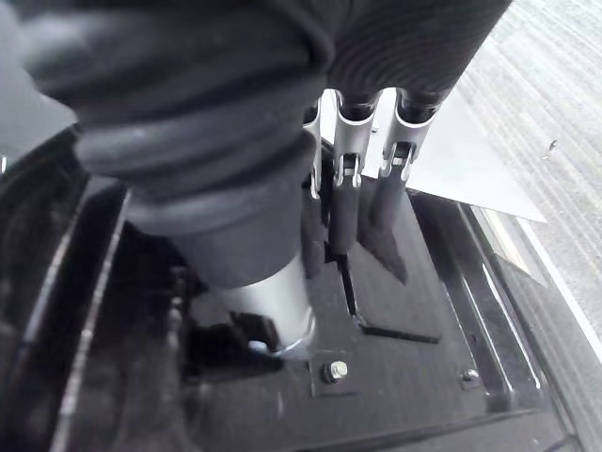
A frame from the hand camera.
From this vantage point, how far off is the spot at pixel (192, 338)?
~9.6 centimetres
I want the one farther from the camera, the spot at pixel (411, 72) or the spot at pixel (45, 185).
The spot at pixel (45, 185)
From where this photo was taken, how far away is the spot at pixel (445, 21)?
~5.1 centimetres
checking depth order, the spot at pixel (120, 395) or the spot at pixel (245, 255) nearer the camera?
The spot at pixel (245, 255)
